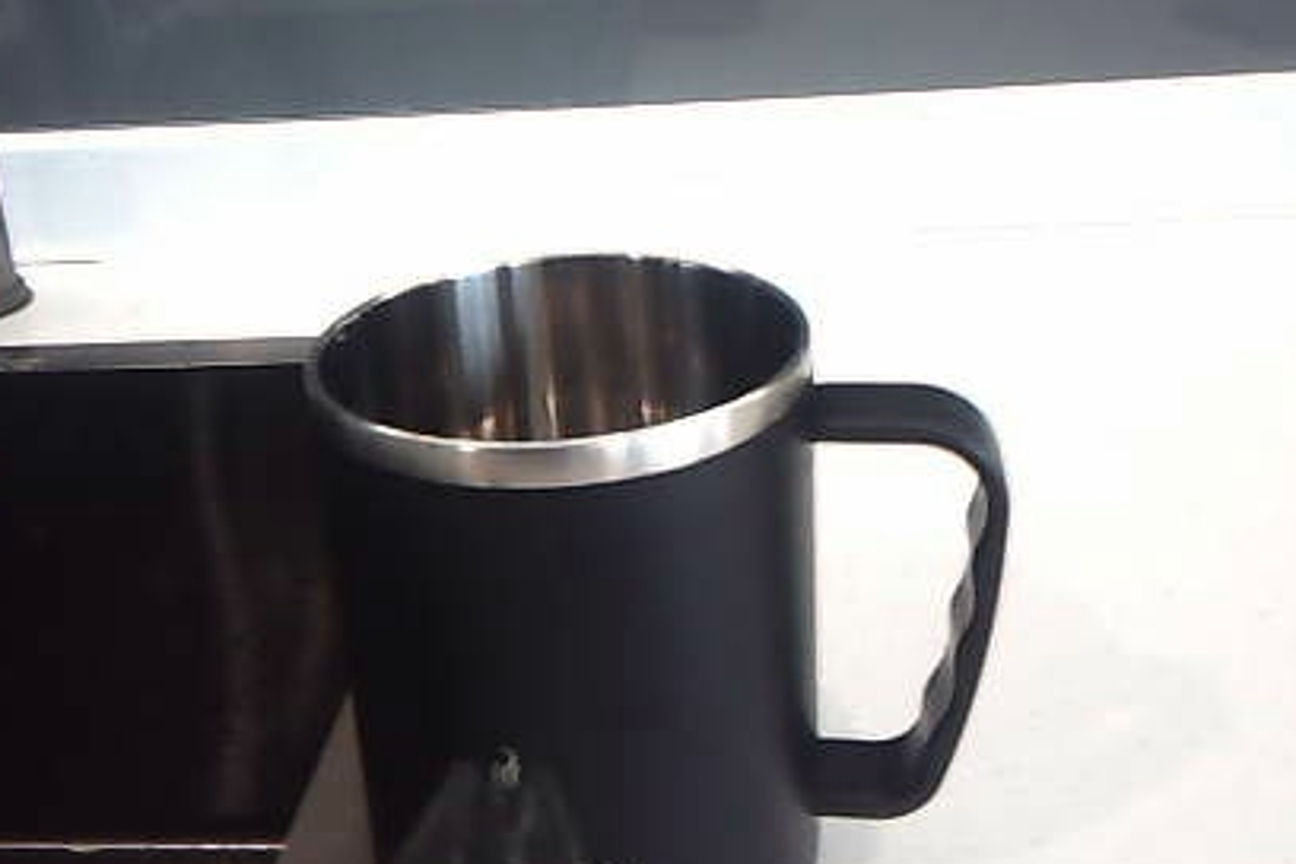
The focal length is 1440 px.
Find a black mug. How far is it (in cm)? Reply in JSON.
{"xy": [570, 449], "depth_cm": 20.2}
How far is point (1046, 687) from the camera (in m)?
0.32
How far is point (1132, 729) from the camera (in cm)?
30.8
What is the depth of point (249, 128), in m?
0.62
